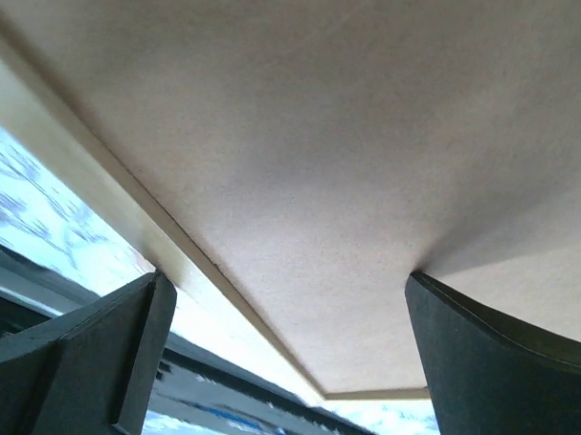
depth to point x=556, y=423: 64 mm
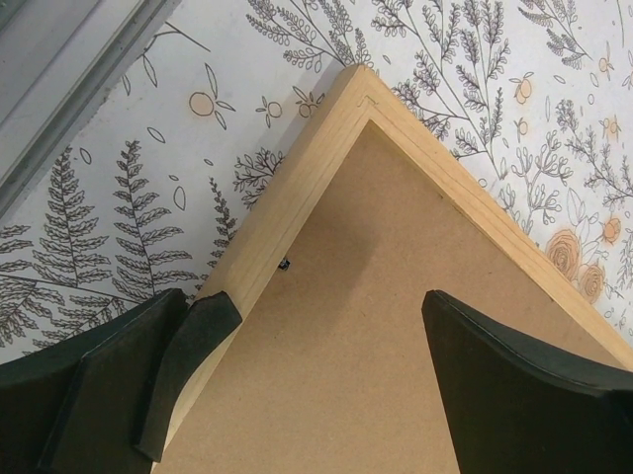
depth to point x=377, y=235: 182 mm
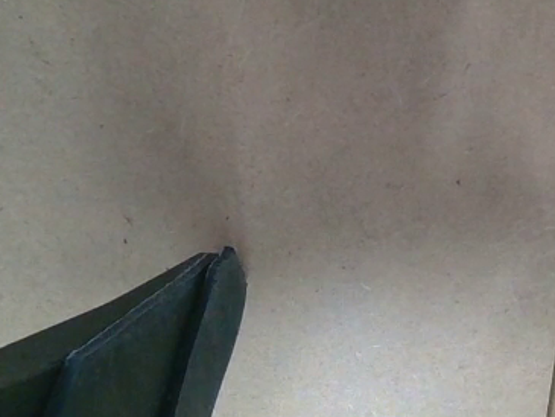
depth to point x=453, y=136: 145 mm
